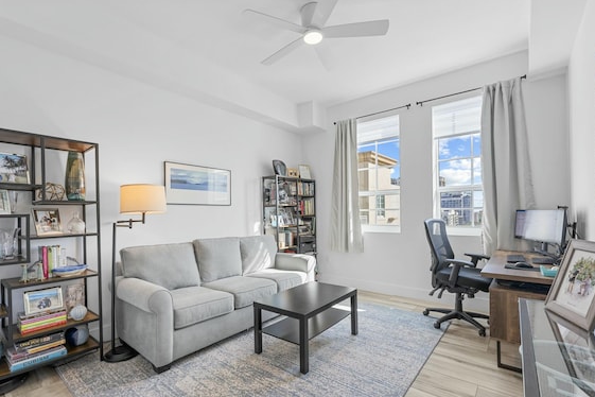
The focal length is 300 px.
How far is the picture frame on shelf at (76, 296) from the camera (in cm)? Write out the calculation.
Opposite edges: (68, 284), (69, 311)
Real size ≈ 23.1 cm
Size in pixels = √((69 - 68)² + (311 - 284)²) = 27 px
Depth = focal length × real size / size in pixels = 300 × 23.1 / 27 = 256.7 cm
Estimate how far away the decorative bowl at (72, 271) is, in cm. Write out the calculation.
Opposite edges: (52, 273), (87, 268)
Real size ≈ 27.4 cm
Size in pixels = √((87 - 52)² + (273 - 268)²) = 35 px
Depth = focal length × real size / size in pixels = 300 × 27.4 / 35 = 234.9 cm
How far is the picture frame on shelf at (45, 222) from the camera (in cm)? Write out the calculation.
Opposite edges: (33, 222), (61, 222)
Real size ≈ 22.0 cm
Size in pixels = 61 - 33 = 28 px
Depth = focal length × real size / size in pixels = 300 × 22.0 / 28 = 235.7 cm
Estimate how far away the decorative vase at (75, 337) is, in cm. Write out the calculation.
Opposite edges: (64, 335), (89, 335)
Real size ≈ 19.8 cm
Size in pixels = 89 - 64 = 25 px
Depth = focal length × real size / size in pixels = 300 × 19.8 / 25 = 237.6 cm
